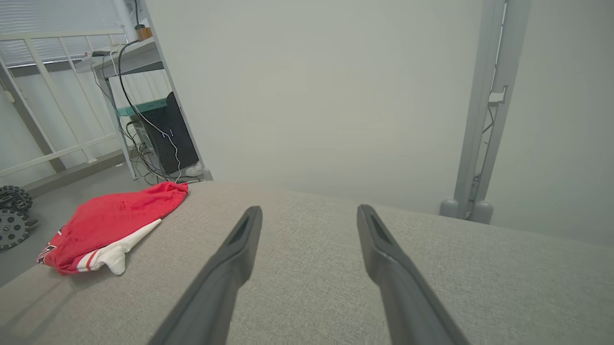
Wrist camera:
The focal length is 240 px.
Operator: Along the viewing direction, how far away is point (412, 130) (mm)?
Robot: 558 mm.
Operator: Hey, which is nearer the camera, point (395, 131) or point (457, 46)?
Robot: Point (457, 46).
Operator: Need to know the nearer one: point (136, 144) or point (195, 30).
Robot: Point (195, 30).
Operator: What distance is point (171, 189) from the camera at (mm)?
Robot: 514 mm.
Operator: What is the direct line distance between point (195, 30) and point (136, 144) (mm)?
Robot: 1319 mm.
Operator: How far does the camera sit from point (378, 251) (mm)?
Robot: 80 mm.
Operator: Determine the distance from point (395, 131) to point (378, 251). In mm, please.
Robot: 561 mm.
